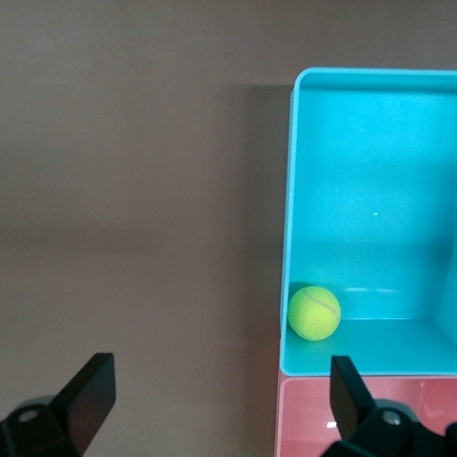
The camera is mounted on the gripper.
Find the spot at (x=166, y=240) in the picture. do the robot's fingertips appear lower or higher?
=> Lower.
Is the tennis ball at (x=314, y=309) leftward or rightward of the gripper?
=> Right.
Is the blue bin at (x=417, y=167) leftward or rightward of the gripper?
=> Right.
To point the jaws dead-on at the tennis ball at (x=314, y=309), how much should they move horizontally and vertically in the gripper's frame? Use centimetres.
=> Right: 9 centimetres, then down: 7 centimetres.
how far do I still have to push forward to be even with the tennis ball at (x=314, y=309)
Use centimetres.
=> 27 centimetres.
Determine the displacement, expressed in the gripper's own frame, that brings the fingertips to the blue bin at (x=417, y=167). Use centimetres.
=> Right: 21 centimetres, then up: 10 centimetres, then forward: 28 centimetres.
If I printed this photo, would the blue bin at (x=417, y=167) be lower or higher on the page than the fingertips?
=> Higher.
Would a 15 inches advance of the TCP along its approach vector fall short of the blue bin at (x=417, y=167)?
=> No.
